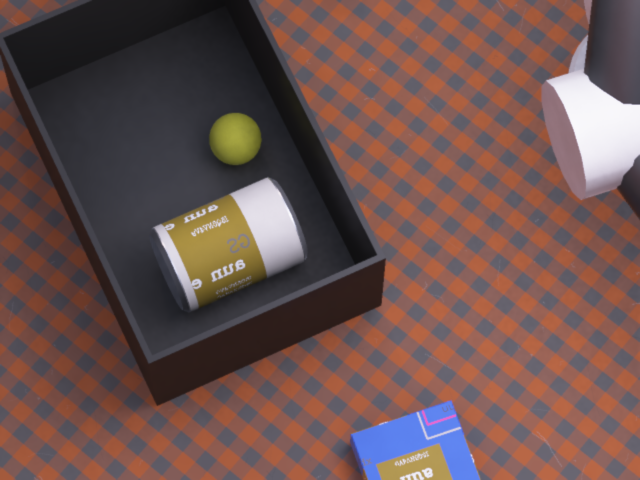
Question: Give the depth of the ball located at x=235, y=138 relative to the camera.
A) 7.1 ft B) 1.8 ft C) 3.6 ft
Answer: A)

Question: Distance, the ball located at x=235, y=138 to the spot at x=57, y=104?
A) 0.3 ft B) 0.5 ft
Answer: B)

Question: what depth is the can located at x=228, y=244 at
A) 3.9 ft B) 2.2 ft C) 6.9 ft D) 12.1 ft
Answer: C)

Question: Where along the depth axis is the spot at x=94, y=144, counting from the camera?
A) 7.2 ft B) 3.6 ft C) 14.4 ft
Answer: A)

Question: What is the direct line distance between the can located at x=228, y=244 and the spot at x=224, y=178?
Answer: 0.4 ft.

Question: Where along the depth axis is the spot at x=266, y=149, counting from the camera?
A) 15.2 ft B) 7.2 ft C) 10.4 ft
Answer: B)

